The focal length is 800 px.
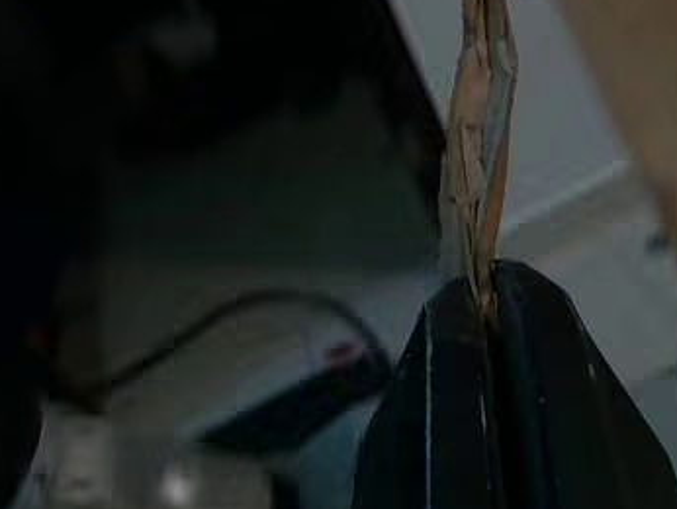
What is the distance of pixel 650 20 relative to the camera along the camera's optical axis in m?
0.46

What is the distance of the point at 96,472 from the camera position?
35.6 cm

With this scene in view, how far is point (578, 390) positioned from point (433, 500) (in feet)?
0.06

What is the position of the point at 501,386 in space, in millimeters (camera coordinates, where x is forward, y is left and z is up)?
(82, -17, -13)

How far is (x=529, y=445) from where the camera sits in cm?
7.2

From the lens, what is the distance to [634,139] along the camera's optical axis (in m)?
0.37

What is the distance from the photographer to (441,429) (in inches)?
2.93

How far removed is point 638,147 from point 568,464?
1.070ft

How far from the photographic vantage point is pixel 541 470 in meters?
0.07

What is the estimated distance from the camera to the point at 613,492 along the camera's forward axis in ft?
0.22

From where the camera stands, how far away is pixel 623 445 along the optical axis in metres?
0.07

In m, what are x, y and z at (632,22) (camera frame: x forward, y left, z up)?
(0.461, -0.180, 0.142)

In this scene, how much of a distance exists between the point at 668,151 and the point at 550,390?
312mm

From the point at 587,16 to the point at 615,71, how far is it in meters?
0.08

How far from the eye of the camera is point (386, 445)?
0.250 ft

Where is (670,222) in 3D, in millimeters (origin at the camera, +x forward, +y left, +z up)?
(313, -136, 13)

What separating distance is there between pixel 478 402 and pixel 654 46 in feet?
1.36
